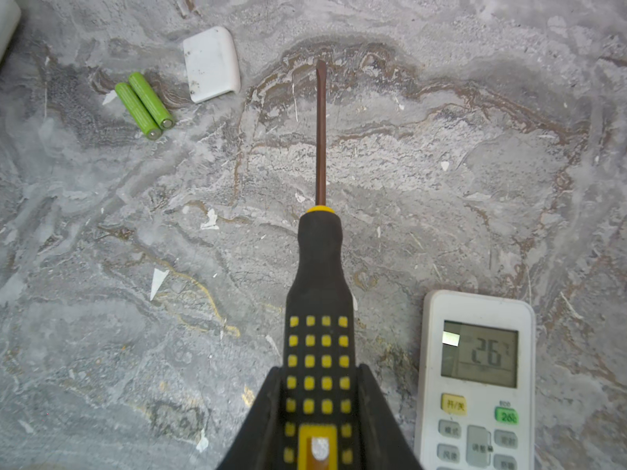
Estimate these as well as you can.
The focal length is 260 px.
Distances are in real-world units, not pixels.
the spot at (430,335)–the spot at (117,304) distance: 19.1 centimeters
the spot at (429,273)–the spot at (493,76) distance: 13.2 centimeters
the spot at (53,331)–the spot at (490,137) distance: 30.4 centimeters
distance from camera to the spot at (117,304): 17.1 centimeters
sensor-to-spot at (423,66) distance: 17.6 centimeters
